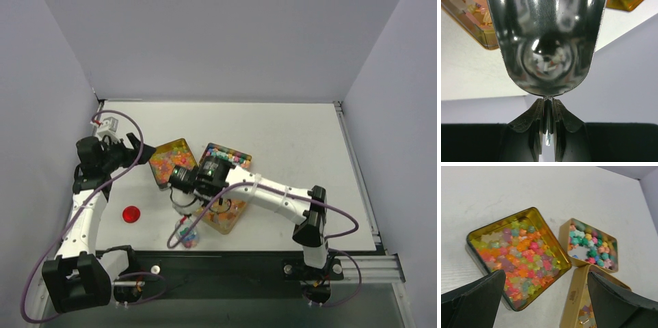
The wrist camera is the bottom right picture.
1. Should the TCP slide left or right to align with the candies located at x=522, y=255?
Left.
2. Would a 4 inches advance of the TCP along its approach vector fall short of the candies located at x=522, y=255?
yes
